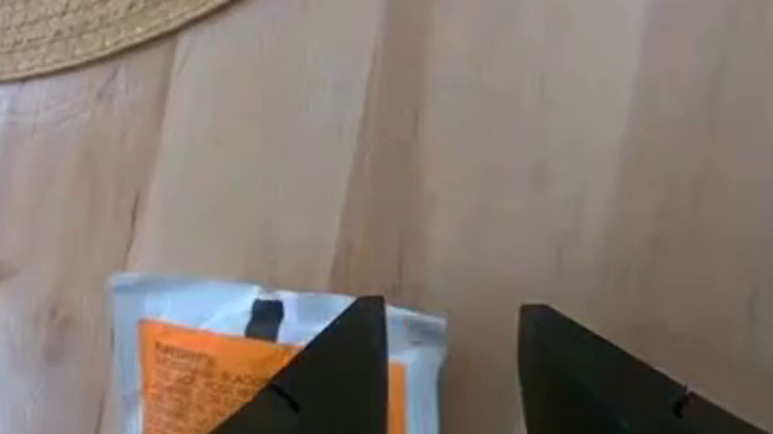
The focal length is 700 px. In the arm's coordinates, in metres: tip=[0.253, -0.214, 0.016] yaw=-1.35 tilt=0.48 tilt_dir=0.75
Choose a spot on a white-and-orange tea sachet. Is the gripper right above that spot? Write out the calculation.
White-and-orange tea sachet: pixel (195, 381)
Going straight down, the gripper lands at: (476, 321)
Error right in the image ~ -0.054 m
Error up in the image ~ -0.012 m
Image right, in the arm's axes = (cos(yaw), sin(yaw)) = (cos(-1.35), sin(-1.35)) = (0.219, -0.976)
Image up, in the arm's axes = (-sin(yaw), cos(yaw)) = (0.976, 0.219)
Move = error right * image right + error up * image up = -0.054 * (0.219, -0.976) + (-0.012) * (0.976, 0.219) = (-0.024, 0.050) m
Goal = tip + move = (0.253, -0.214) + (-0.024, 0.050) = (0.229, -0.164) m
Distance to move = sqrt((-0.024)**2 + 0.050**2) = 0.055 m
Lined up (within 0.02 m)? 0.055 >= 0.02, so no
